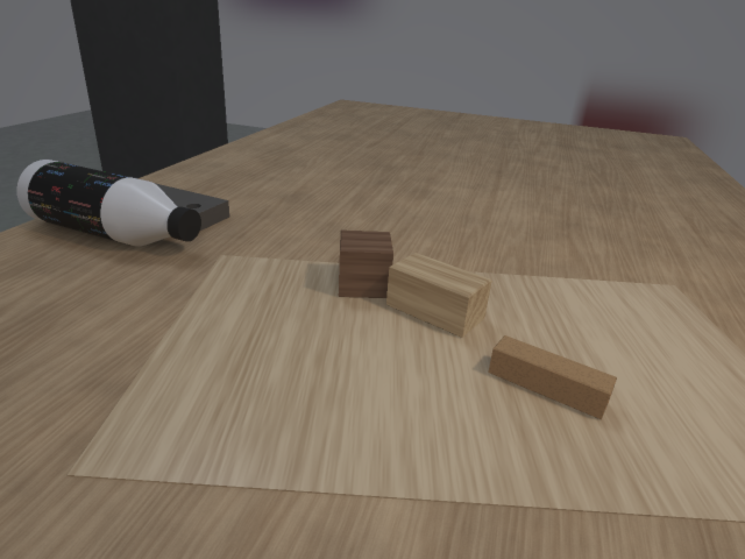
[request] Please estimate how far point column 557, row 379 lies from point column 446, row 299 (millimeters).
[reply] 97
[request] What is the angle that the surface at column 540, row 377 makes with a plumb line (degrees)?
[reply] 0
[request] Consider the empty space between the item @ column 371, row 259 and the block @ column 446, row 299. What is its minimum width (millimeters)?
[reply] 4
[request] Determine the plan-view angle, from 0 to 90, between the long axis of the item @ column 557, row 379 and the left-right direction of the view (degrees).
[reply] 34
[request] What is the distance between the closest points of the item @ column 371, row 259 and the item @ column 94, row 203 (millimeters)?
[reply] 136
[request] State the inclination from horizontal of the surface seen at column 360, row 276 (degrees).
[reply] 90
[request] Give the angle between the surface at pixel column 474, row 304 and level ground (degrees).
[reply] 90
